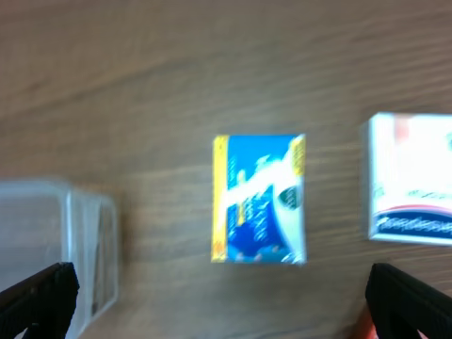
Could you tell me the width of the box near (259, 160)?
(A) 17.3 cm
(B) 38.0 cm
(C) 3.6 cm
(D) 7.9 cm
D
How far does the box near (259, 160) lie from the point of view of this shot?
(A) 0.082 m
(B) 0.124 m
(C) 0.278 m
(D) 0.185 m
C
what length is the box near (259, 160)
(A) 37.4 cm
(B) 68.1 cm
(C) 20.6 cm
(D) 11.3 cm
D
